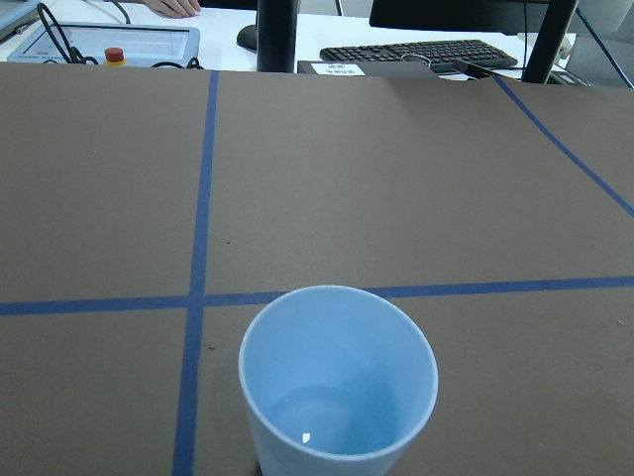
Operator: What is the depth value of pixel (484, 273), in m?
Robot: 0.348
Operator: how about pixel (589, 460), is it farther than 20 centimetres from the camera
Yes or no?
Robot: Yes
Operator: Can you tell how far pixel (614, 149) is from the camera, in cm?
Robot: 53.7
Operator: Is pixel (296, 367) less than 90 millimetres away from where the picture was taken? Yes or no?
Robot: No
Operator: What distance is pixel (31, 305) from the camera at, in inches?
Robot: 11.2
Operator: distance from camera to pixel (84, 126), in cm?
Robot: 45.4
